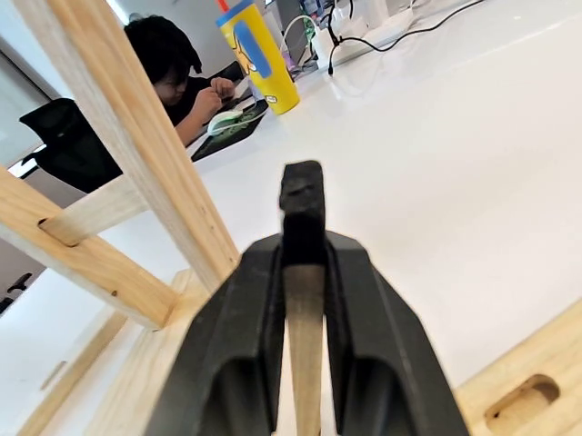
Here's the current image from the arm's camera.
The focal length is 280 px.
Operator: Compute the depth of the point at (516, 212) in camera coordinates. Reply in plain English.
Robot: The camera sees the point at (516, 212) at a depth of 18.6 cm.
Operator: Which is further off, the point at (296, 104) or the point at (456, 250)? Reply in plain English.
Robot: As for the point at (296, 104) and the point at (456, 250), the farther away is the point at (296, 104).
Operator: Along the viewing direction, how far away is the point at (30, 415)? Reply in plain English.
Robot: As far as I can tell, the point at (30, 415) is 25.9 cm from the camera.
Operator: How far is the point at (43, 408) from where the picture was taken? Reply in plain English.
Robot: The point at (43, 408) sits 26.6 cm from the camera.
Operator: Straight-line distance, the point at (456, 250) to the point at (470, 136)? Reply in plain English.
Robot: The point at (470, 136) lies at a distance from the point at (456, 250) of about 13.6 cm.
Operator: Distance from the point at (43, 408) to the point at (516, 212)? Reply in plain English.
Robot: The vector from the point at (516, 212) to the point at (43, 408) has a length of 44.6 cm.
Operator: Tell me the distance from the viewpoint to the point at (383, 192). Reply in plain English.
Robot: The range from the camera to the point at (383, 192) is 26.9 cm.
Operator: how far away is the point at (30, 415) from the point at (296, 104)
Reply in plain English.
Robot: The point at (296, 104) and the point at (30, 415) are 64.4 cm apart.
